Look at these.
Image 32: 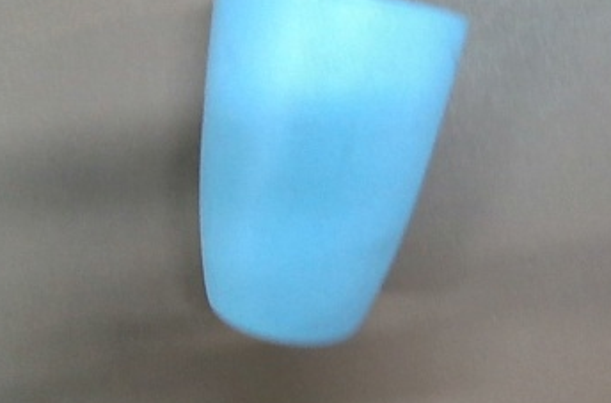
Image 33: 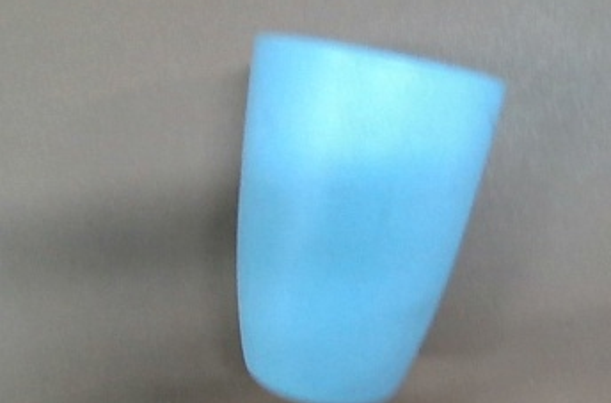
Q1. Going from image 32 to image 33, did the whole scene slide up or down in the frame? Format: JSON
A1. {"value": "down"}

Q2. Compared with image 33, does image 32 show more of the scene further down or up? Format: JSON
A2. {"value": "down"}

